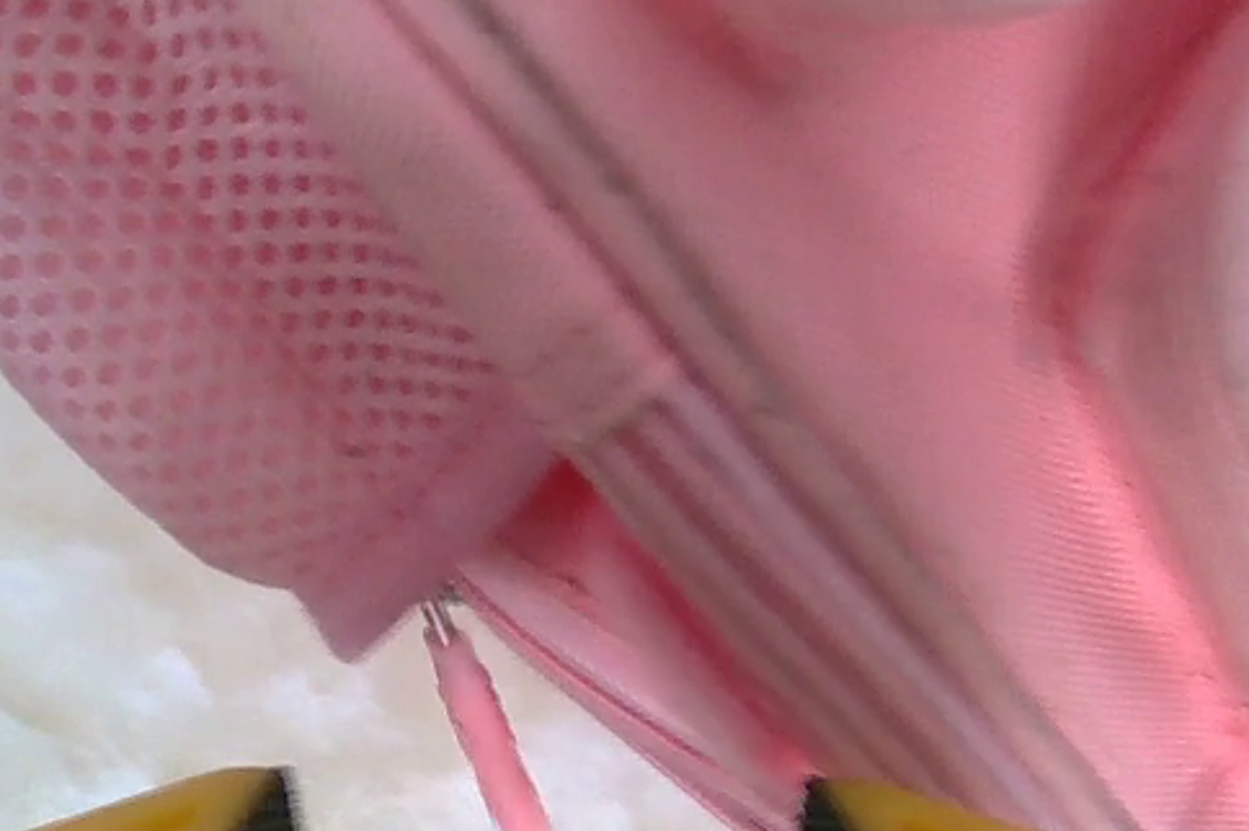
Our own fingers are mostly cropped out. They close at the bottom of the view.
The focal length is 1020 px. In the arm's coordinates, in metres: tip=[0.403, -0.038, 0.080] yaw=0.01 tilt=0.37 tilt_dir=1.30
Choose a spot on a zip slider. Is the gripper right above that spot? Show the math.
Zip slider: at (514, 783)
Going straight down, the gripper lands at: (502, 630)
Gap right in the picture ≈ 0.002 m
Gap up in the picture ≈ -0.025 m
Picture right, in the arm's axes = (cos(yaw), sin(yaw)) = (cos(0.01), sin(0.01)) = (1.000, 0.010)
Picture up, in the arm's axes = (-sin(yaw), cos(yaw)) = (-0.010, 1.000)
Move = gap right × picture right + gap up × picture up = 0.002 × (1.000, 0.010) + (-0.025) × (-0.010, 1.000) = (0.002, -0.025) m
Goal = tip + move = (0.403, -0.038) + (0.002, -0.025) = (0.405, -0.063) m
Distance to move = √(0.002² + (-0.025)²) = 0.025 m
Lined up (within 0.02 m)? 0.025 ≥ 0.02, so no
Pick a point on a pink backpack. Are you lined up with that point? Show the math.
Pink backpack: at (796, 267)
Going straight down, the gripper lands at: (502, 630)
Gap right in the picture ≈ 0.019 m
Gap up in the picture ≈ 0.051 m
Picture right, in the arm's axes = (cos(yaw), sin(yaw)) = (cos(0.01), sin(0.01)) = (1.000, 0.010)
Picture up, in the arm's axes = (-sin(yaw), cos(yaw)) = (-0.010, 1.000)
Move = gap right × picture right + gap up × picture up = 0.019 × (1.000, 0.010) + 0.051 × (-0.010, 1.000) = (0.018, 0.051) m
Goal = tip + move = (0.403, -0.038) + (0.018, 0.051) = (0.421, 0.013) m
Distance to move = √(0.018² + 0.051²) = 0.054 m
Lined up (within 0.02 m)? 0.054 ≥ 0.02, so no
